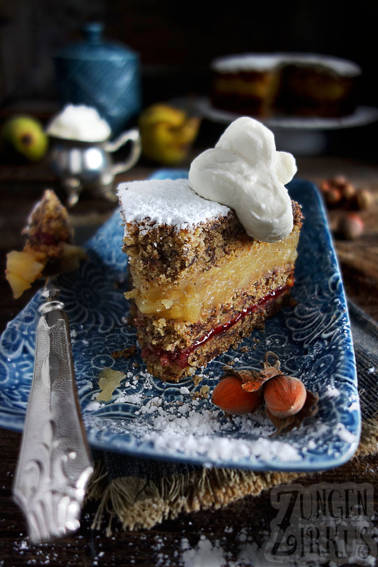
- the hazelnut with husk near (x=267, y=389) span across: 4 cm
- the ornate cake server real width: 2 cm
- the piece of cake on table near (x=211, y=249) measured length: 12 cm
